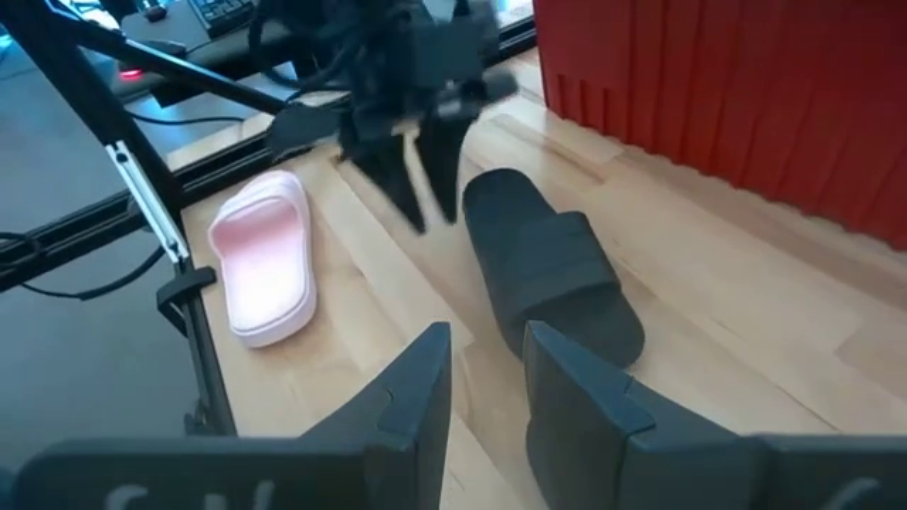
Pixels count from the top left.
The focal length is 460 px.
If the arm adds an item to the right end of the row formed by the pale pink slide at (260, 233) and the black slide at (553, 284), which one does it go next to, the black slide at (553, 284) or the pale pink slide at (260, 233)? The black slide.
What sign is the pale pink slide at (260, 233)'s horizontal offset from centre if leftward counts as positive, negative or positive? Positive.
